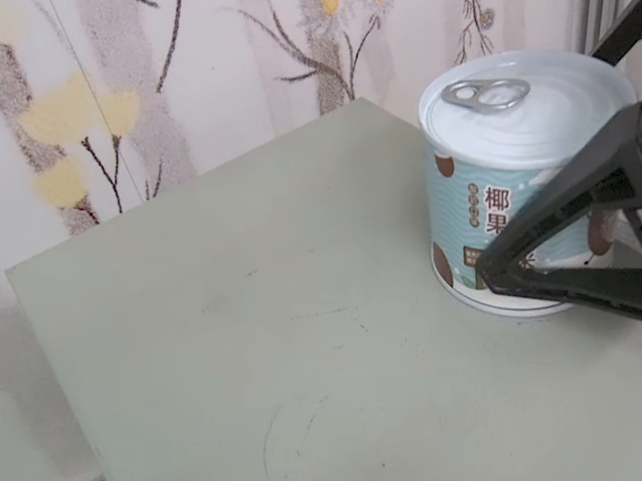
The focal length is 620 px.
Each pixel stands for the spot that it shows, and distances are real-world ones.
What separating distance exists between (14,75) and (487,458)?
18.11 inches

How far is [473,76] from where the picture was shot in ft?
0.77

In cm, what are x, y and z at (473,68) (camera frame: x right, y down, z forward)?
(5.9, -5.9, 23.8)

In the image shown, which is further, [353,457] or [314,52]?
[314,52]

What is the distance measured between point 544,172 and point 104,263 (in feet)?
0.66

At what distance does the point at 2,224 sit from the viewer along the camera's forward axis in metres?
0.54

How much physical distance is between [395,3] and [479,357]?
0.52 metres

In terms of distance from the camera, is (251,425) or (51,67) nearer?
(251,425)

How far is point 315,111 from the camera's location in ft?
2.17

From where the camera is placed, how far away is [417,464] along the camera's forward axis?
0.19m

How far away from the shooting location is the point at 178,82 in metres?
0.58

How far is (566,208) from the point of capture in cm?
17.8

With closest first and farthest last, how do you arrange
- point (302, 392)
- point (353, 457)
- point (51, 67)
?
point (353, 457) < point (302, 392) < point (51, 67)

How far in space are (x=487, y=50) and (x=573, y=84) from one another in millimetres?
574

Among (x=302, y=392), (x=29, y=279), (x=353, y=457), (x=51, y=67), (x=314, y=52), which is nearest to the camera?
(x=353, y=457)

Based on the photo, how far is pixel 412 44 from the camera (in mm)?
695

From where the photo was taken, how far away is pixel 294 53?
627 millimetres

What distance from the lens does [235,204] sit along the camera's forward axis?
31.7 centimetres

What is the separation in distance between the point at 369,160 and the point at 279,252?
75 millimetres

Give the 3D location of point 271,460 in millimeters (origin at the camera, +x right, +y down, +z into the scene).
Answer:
(-15, 69, 201)

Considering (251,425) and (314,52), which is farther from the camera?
(314,52)

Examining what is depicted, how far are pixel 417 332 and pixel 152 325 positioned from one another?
4.31 inches

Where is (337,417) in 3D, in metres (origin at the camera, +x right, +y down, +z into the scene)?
(0.007, 0.058, 0.208)
